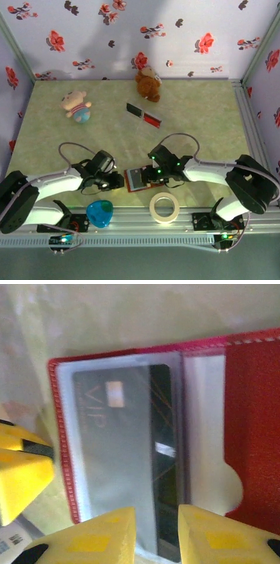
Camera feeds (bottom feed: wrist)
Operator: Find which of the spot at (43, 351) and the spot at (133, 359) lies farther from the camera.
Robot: Of the spot at (43, 351) and the spot at (133, 359), the more distant from the viewpoint is the spot at (43, 351).
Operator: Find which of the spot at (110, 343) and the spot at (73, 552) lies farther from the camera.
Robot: Of the spot at (110, 343) and the spot at (73, 552), the more distant from the viewpoint is the spot at (110, 343).
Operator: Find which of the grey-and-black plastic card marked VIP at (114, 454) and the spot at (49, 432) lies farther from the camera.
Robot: Of the grey-and-black plastic card marked VIP at (114, 454) and the spot at (49, 432), the more distant from the viewpoint is the spot at (49, 432).
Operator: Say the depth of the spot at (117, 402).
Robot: The distance from the camera to the spot at (117, 402) is 104 mm.
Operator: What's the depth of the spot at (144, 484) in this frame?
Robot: The spot at (144, 484) sits 106 mm from the camera.
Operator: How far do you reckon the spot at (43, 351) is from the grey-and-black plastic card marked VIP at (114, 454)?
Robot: The spot at (43, 351) and the grey-and-black plastic card marked VIP at (114, 454) are 85 mm apart.
